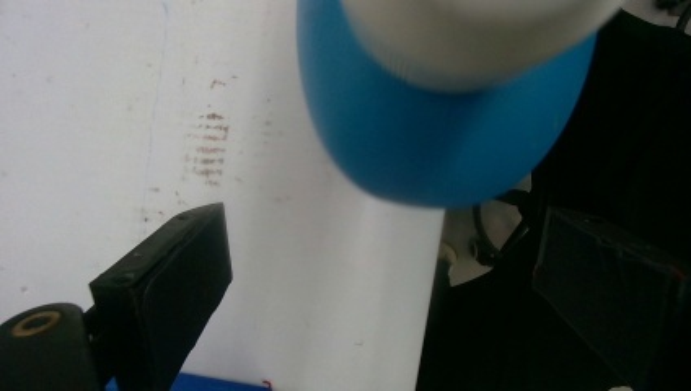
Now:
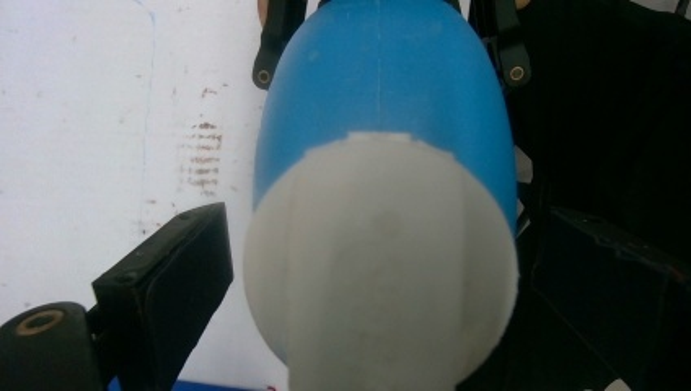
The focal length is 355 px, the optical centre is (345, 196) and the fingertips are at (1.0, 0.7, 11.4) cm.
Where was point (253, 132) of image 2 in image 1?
[261, 123]
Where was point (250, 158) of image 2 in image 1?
[255, 150]
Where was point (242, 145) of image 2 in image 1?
[248, 137]
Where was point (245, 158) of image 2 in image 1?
[250, 150]
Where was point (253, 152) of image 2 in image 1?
[259, 142]
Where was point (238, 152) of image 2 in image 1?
[244, 143]
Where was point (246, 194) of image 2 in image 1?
[251, 185]
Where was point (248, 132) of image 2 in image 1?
[255, 125]
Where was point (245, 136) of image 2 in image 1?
[251, 128]
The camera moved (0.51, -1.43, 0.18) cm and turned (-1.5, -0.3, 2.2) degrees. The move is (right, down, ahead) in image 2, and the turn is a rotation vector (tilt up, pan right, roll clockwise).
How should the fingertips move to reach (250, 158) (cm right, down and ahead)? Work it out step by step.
Same point in image 1: (255, 150)
Lens distortion: small
With the camera's turn undone = (255, 150) rotated by (1.5, 0.3, -2.2) degrees = (255, 144)
Disparity in y = 144 - 158 = -14 px
Pixels from centre = 144 - 196 = -52 px
Depth = (focal length * move down - pixels from centre * move ahead) / disparity = (355 * (-1.43) - (-52) * 0.18) / (-14) = (-507.65 - (-9.36)) / (-14) = -498.29 / (-14) = 35.6 cm
Right of the camera = (x - centre x) * depth / focal length = (250 - 345) * 35.6 / 355 = -9.5 cm
Down from the camera = (y - centre y) * depth / focal length = (158 - 196) * 35.6 / 355 = -3.8 cm
Offset = (right, down, depth) - fingertips = (-9.5, -3.8, 35.6) - (1.0, 0.7, 11.4) = (-10.5, -4.5, 24.2) cm
Would closing now pinch that exact spot? no
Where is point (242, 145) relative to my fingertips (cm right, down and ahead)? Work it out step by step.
Same point in image 1: (248, 137)
Lens distortion: small
With the camera's turn undone = (248, 137) rotated by (1.5, 0.3, -2.2) degrees = (247, 131)
Disparity in y = 131 - 145 = -14 px
Pixels from centre = 131 - 196 = -65 px
Depth = (focal length * move down - pixels from centre * move ahead) / disparity = (355 * (-1.43) - (-65) * 0.18) / (-14) = (-507.65 - (-11.7)) / (-14) = -495.95 / (-14) = 35.4 cm
Right of the camera: about -10.4 cm
Down from the camera: about -5.0 cm
Offset = (right, down, depth) - fingertips = (-10.4, -5.0, 35.4) - (1.0, 0.7, 11.4) = (-11.4, -5.7, 24.0) cm
Would closing now pinch that exact spot? no
